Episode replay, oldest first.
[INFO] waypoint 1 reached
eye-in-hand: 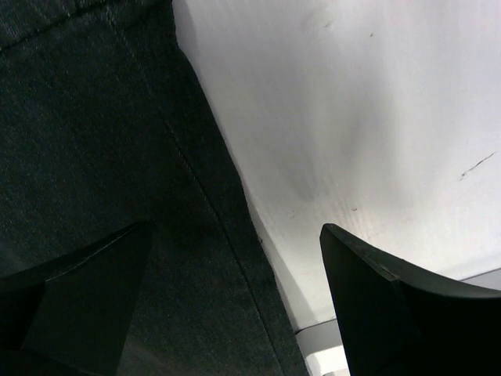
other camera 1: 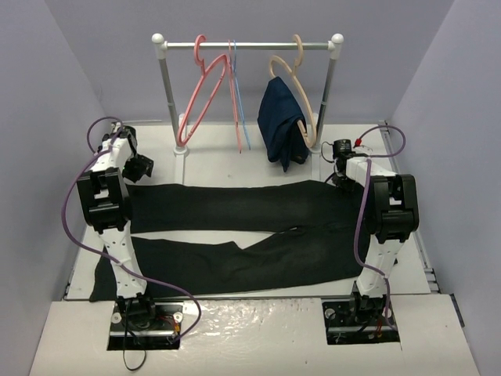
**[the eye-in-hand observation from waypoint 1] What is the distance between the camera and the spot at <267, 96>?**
13.0 cm

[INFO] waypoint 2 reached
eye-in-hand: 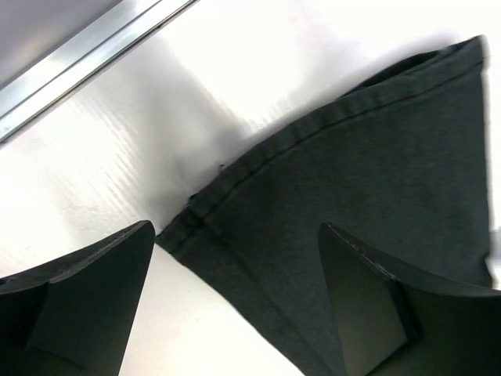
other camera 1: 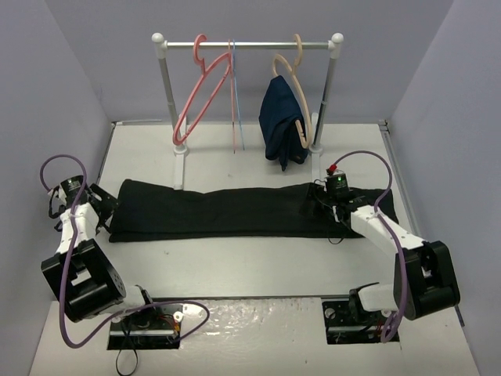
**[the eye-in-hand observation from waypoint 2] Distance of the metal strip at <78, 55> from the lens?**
17.2 cm

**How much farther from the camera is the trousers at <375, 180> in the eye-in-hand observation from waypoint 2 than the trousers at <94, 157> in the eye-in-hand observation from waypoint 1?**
8.0 cm

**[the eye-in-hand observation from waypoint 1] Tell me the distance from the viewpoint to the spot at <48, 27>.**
11.5 cm

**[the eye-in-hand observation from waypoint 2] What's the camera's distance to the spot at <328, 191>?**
22.0 cm

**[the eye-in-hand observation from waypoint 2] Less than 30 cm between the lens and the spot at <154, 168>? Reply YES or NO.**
YES

